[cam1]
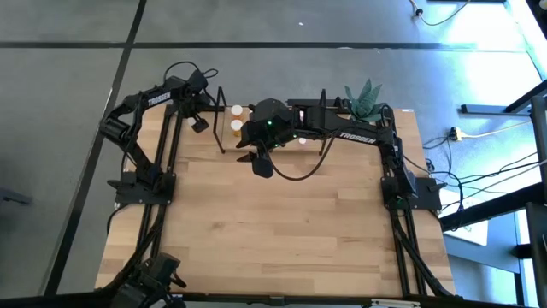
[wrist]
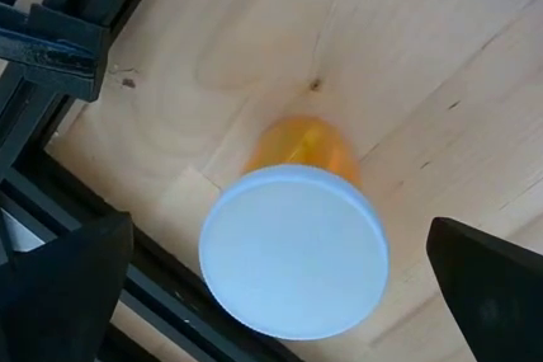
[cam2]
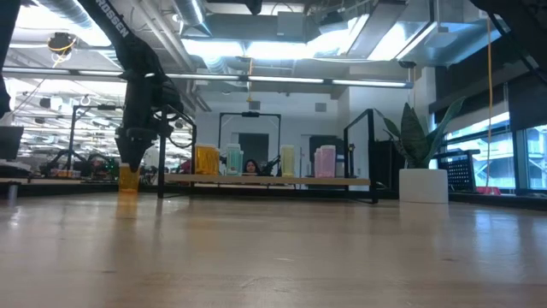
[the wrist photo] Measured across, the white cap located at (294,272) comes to 0.044 m.
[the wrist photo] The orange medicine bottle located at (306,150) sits 0.138 m from the camera.
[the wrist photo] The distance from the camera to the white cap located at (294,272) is 0.096 m.
